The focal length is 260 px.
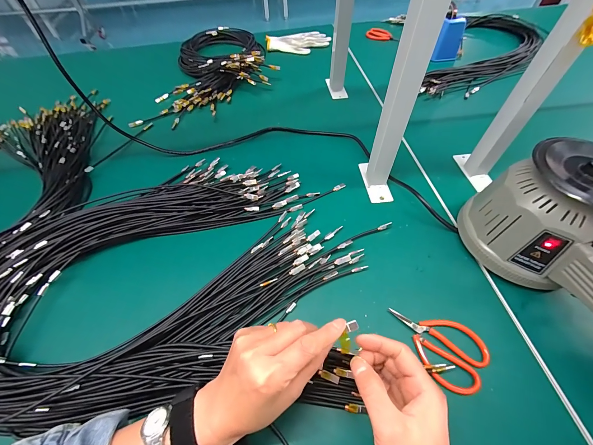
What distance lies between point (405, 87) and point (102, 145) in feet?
2.117

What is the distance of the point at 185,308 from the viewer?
1.146ft

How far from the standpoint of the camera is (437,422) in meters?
0.193

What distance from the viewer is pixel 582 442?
0.872ft

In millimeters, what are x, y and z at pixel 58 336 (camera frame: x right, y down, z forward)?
(-325, 155, 361)

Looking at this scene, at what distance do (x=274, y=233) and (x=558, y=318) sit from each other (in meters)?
0.396

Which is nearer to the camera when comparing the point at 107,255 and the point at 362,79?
the point at 107,255

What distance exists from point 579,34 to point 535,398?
0.411 m

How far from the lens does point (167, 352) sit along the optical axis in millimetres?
308

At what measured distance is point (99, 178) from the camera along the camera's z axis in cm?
52.8

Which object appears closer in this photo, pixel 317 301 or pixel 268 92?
pixel 317 301

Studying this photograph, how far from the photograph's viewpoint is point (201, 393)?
23.6 centimetres

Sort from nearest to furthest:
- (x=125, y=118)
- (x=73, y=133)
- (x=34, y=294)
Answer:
1. (x=34, y=294)
2. (x=73, y=133)
3. (x=125, y=118)

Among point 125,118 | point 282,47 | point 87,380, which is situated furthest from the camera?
point 282,47

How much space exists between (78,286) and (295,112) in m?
0.561

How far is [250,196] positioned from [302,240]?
0.114m

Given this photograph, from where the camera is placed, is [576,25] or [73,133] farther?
[73,133]

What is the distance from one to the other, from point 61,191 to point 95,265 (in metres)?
0.179

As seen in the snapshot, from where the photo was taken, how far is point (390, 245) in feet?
1.315

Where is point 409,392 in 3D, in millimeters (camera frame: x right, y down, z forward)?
(92, 138, 214)

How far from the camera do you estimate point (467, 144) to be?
0.546 metres

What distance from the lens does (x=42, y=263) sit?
1.291 feet

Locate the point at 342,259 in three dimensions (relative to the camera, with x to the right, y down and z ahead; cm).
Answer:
(6.6, 5.2, 37.6)
